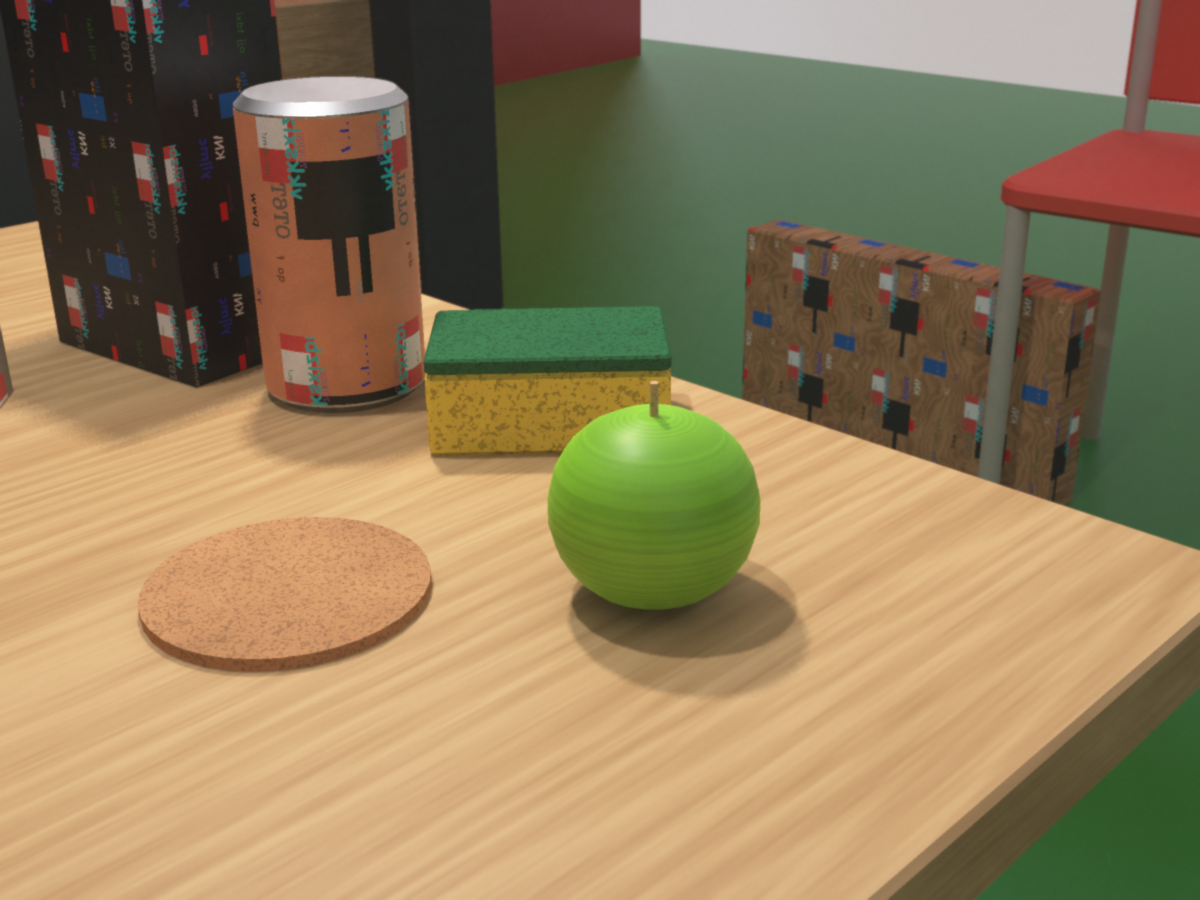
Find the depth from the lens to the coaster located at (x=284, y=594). 418 millimeters
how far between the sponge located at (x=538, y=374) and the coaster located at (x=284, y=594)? 134 millimeters
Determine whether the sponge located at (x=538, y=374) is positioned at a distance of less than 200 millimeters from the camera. no
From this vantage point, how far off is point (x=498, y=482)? 497 millimeters
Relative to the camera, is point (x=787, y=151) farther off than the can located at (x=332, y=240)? yes
